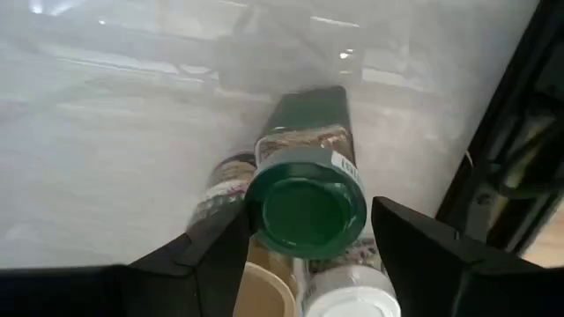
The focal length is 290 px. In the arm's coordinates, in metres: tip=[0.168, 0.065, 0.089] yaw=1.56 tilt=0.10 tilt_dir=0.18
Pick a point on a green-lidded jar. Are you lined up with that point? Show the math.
Green-lidded jar: at (307, 207)
Going straight down, the gripper lands at: (314, 207)
Error right in the picture ~ -0.004 m
Error up in the picture ~ 0.009 m
Picture right, in the arm's axes = (cos(yaw), sin(yaw)) = (cos(1.56), sin(1.56)) = (0.011, 1.000)
Picture up, in the arm's axes = (-sin(yaw), cos(yaw)) = (-1.000, 0.011)
Move = error right * picture right + error up * picture up = -0.004 * (0.011, 1.000) + 0.009 * (-1.000, 0.011) = (-0.009, -0.004) m
Goal = tip + move = (0.168, 0.065) + (-0.009, -0.004) = (0.159, 0.061) m
Length of the move = sqrt((-0.009)**2 + (-0.004)**2) = 0.010 m
Lined up (within 0.02 m)? 0.010 < 0.02, so yes
